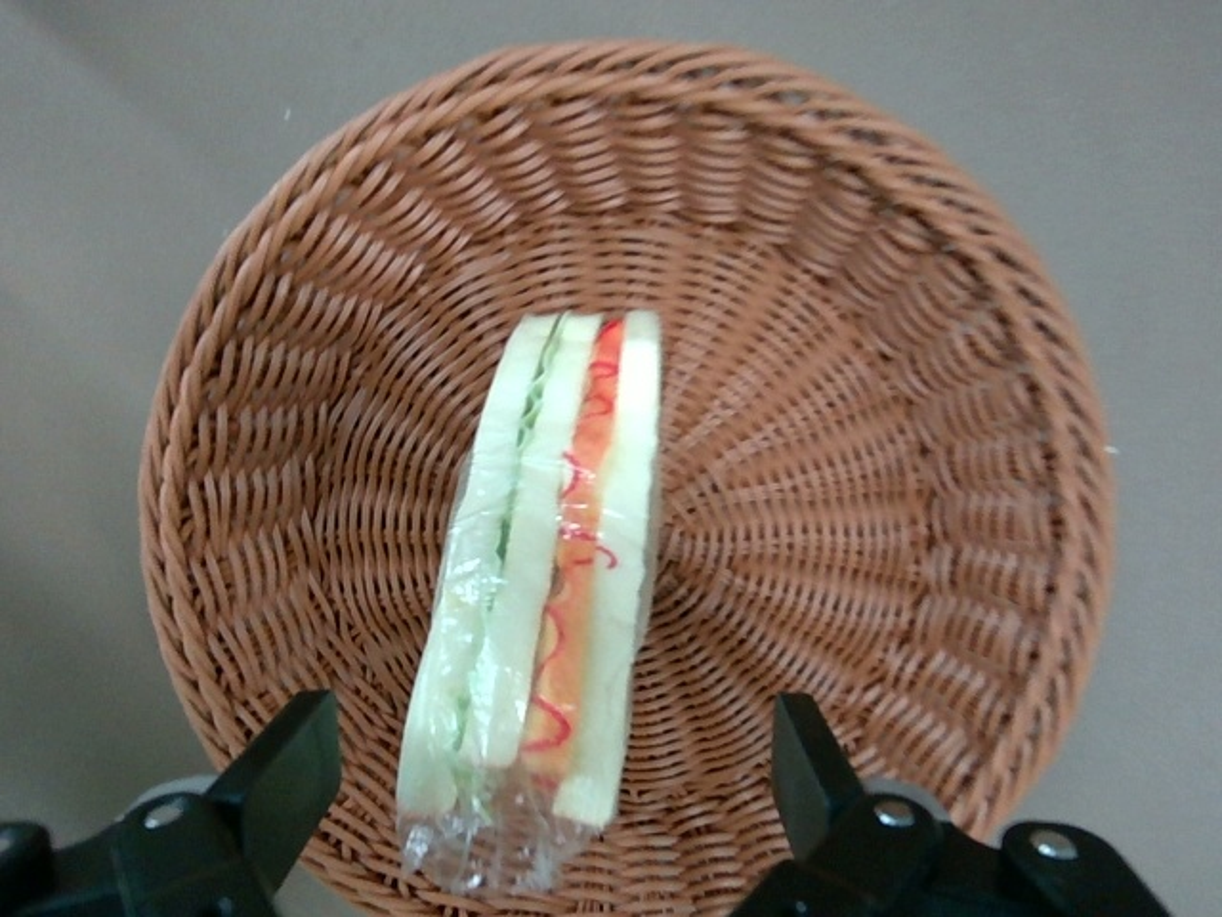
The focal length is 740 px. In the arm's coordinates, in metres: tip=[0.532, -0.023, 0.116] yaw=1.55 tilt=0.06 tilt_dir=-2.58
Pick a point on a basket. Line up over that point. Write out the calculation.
Basket: at (888, 478)
Where the gripper would land: (561, 705)
Gap right in the picture ≈ 0.104 m
Gap up in the picture ≈ 0.037 m
Picture right, in the arm's axes = (cos(yaw), sin(yaw)) = (cos(1.55), sin(1.55)) = (0.021, 1.000)
Picture up, in the arm's axes = (-sin(yaw), cos(yaw)) = (-1.000, 0.021)
Move = gap right × picture right + gap up × picture up = 0.104 × (0.021, 1.000) + 0.037 × (-1.000, 0.021) = (-0.035, 0.105) m
Goal = tip + move = (0.532, -0.023) + (-0.035, 0.105) = (0.497, 0.082) m
Length of the move = √((-0.035)² + 0.105²) = 0.111 m
Already lined up (within 0.02 m)? 0.111 ≥ 0.02, so no
